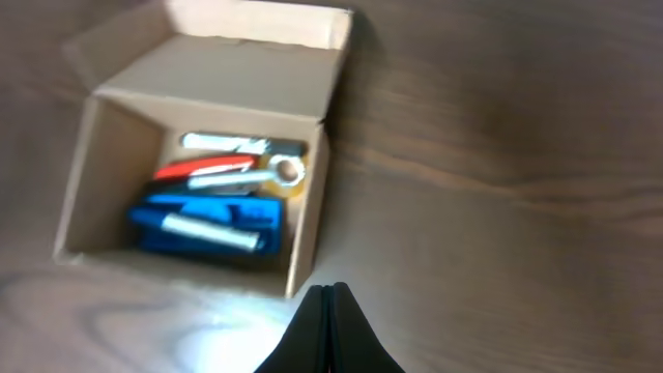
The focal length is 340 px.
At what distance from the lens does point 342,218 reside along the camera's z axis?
0.345 metres

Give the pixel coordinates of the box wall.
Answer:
[308, 233]

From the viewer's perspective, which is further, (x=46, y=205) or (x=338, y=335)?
(x=46, y=205)

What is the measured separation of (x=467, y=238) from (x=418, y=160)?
9.2 cm

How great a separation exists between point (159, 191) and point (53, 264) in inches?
6.07

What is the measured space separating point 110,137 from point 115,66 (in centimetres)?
6.3

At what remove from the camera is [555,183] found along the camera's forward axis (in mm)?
331

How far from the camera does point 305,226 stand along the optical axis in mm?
261

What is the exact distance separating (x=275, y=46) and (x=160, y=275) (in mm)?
242

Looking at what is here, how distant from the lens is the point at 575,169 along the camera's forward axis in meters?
0.331

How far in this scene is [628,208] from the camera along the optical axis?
0.323m

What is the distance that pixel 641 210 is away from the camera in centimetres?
32.2

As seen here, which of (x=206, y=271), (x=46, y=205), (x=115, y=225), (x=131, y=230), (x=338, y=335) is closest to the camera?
(x=338, y=335)

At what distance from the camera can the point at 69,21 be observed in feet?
1.289

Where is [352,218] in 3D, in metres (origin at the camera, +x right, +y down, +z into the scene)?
(0.025, 0.034, 0.344)

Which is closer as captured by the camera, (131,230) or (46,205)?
(131,230)

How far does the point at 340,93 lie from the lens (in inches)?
14.08

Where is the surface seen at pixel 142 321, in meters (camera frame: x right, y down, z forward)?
(-0.196, 0.144, 0.351)
